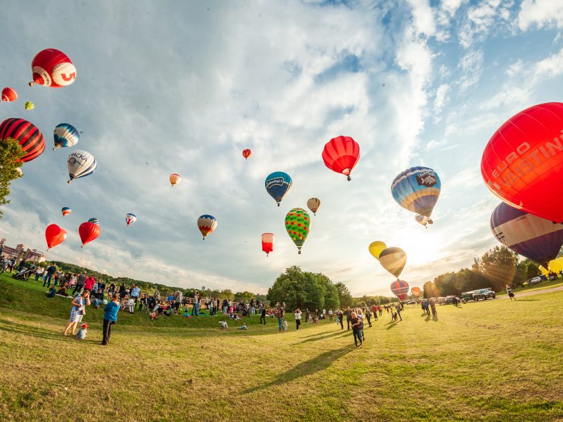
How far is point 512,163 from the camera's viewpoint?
1531 cm

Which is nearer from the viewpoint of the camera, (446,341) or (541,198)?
(446,341)

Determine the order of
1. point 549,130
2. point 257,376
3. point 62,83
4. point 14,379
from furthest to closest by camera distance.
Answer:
point 62,83
point 549,130
point 257,376
point 14,379

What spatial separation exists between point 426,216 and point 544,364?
2048cm

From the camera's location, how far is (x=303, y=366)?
358 inches

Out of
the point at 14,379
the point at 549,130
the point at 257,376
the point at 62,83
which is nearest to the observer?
the point at 14,379

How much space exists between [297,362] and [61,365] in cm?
731

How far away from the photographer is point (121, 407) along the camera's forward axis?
5.48 metres

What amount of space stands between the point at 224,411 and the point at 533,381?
288 inches

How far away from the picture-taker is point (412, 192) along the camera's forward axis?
24.6 metres

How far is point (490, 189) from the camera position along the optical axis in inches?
682

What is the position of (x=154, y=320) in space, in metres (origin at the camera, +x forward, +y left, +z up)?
(19.95, 9.79, -8.53)

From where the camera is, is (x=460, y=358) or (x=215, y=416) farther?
(x=460, y=358)

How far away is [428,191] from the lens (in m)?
24.0

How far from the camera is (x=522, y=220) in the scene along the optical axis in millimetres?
21997

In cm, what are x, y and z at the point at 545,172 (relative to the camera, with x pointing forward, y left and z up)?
(1439, -1550, 222)

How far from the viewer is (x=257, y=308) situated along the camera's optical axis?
38.2 meters

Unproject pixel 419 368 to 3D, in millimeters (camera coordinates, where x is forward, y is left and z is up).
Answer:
(7907, -4383, -5001)

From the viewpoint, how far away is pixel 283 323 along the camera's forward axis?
25274 mm

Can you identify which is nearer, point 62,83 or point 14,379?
point 14,379

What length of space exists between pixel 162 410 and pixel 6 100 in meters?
31.5

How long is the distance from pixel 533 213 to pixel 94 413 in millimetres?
23478

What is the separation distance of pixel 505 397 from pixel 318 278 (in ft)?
226
